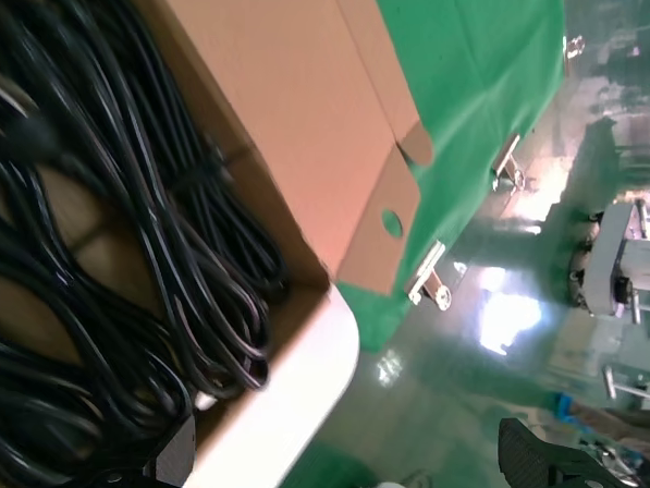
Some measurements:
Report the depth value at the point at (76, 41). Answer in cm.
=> Looking through the camera, the point at (76, 41) is about 15.8 cm away.
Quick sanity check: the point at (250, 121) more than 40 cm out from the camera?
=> no
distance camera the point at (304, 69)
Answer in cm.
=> Looking through the camera, the point at (304, 69) is about 28.1 cm away.
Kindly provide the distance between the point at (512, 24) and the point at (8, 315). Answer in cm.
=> The distance of the point at (512, 24) from the point at (8, 315) is about 59.2 cm.
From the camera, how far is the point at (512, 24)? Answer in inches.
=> The camera sees the point at (512, 24) at a depth of 20.8 in.
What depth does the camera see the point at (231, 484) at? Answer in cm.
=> In this image, the depth of the point at (231, 484) is roughly 27.6 cm.
